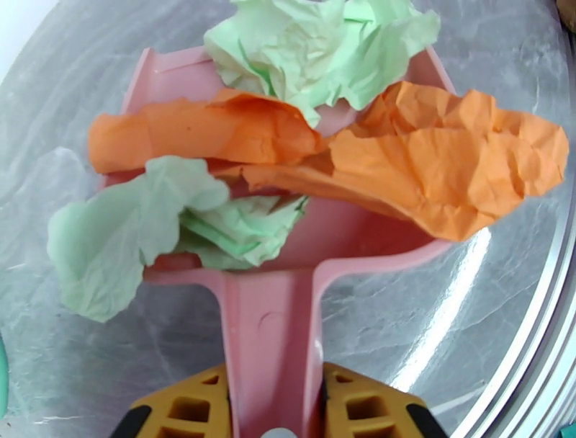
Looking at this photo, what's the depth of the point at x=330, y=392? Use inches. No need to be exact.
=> The z-distance from the camera to the point at x=330, y=392 is 3 inches.
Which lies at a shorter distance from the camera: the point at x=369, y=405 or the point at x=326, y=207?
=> The point at x=369, y=405 and the point at x=326, y=207 differ in depth, and the closer of them is the point at x=369, y=405.
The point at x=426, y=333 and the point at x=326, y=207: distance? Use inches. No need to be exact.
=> From the point at x=426, y=333 to the point at x=326, y=207 it is 4 inches.
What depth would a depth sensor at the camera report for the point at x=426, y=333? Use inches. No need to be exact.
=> The distance between the lens and the point at x=426, y=333 is 6 inches.
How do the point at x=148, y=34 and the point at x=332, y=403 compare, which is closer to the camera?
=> Depth-wise, of the point at x=148, y=34 and the point at x=332, y=403, the nearer is the point at x=332, y=403.
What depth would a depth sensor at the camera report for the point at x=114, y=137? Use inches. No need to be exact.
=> The z-distance from the camera to the point at x=114, y=137 is 3 inches.
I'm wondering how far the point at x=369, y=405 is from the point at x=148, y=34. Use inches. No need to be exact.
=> Straight-line distance, the point at x=148, y=34 to the point at x=369, y=405: 12 inches.
